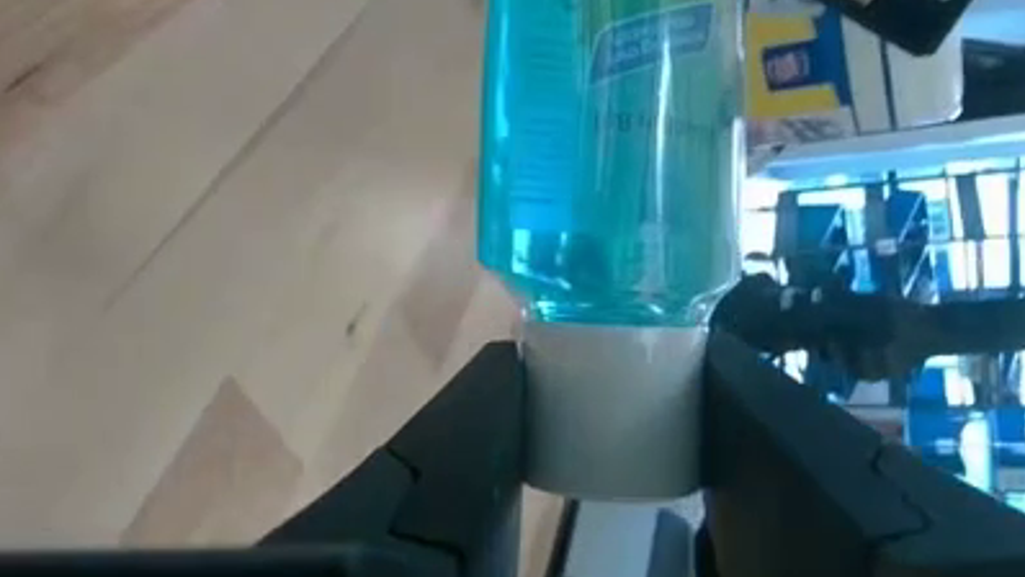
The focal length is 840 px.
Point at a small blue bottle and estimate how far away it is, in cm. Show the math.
Position in the image: (614, 32)
Edges: (481, 121), (739, 128)
Size in pixels = sqrt((739 - 481)**2 + (128 - 121)**2) = 258 px
Real size ~ 3.1 cm
Depth = focal length * real size / size in pixels = 840 * 3.1 / 258 = 10.1 cm
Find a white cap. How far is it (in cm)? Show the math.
Position in the image: (614, 418)
Edges: (608, 498), (614, 326)
Size in pixels = sqrt((614 - 608)**2 + (498 - 326)**2) = 172 px
Real size ~ 1.9 cm
Depth = focal length * real size / size in pixels = 840 * 1.9 / 172 = 9.3 cm
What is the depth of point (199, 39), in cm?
24.4
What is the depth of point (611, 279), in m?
0.093
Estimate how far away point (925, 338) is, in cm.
71.3
